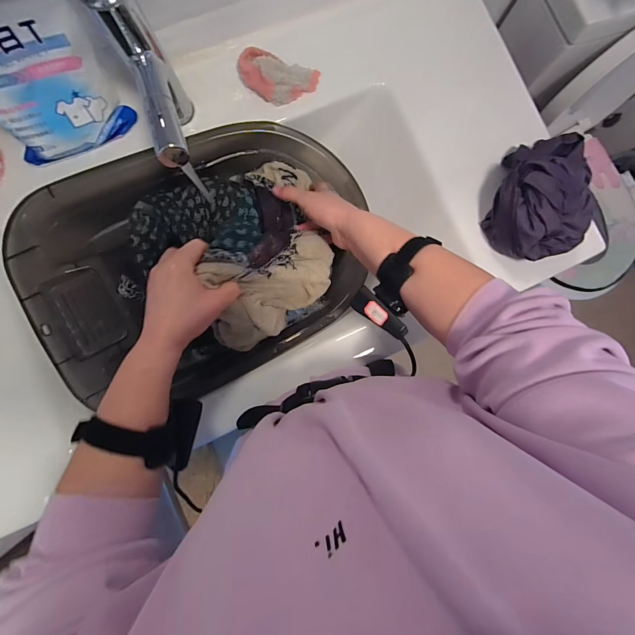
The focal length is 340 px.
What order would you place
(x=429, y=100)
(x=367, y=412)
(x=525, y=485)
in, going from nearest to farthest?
(x=525, y=485) < (x=367, y=412) < (x=429, y=100)

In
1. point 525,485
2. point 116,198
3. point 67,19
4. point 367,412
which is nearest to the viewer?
point 525,485

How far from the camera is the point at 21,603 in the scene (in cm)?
25.1

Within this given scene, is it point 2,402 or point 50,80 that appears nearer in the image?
point 50,80

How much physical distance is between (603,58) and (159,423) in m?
0.94

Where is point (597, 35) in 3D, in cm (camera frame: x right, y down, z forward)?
(50.5, -50.9, 55.2)

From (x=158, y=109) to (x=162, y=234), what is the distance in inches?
6.25

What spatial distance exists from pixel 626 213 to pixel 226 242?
125.0 centimetres

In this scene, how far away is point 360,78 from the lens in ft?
1.61

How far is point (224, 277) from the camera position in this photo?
0.38 metres

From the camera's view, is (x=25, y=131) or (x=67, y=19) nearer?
(x=67, y=19)

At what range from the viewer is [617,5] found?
52.0 centimetres

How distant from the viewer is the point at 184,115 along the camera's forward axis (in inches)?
17.92

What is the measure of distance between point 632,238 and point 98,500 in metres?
1.38

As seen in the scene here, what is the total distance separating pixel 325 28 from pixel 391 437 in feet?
1.93

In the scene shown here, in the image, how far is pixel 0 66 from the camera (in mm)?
351

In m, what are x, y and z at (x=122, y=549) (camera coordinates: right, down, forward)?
(-0.150, 0.178, 0.284)

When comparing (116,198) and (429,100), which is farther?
(116,198)

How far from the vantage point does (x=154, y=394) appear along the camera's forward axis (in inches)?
13.09

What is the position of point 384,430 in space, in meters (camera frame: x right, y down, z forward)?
(0.047, 0.077, 0.240)

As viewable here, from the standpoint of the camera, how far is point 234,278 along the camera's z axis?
1.266 ft

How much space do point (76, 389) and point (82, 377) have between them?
0.02m

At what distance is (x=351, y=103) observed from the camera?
49.1cm
